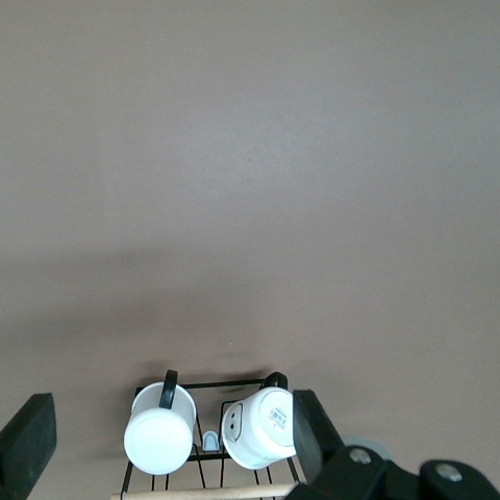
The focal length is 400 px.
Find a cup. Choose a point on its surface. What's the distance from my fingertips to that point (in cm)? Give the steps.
Where the fingertips would meet: pixel (175, 398), depth ≈ 16.4 cm
Cup: pixel (158, 432), depth ≈ 51.2 cm
Ahead = object depth - fingertip depth = 51.2 - 16.4 = 34.8 cm
Right of the fingertips ≈ -4.4 cm
Down from the fingertips ≈ 17.1 cm
Total distance = sqrt(ahead^2 + right^2 + down^2) = sqrt(34.8^2 + (-4.4)^2 + 17.1^2) = 39.0 cm
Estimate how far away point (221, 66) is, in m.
0.576
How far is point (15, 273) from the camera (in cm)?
62.2
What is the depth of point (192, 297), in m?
0.632
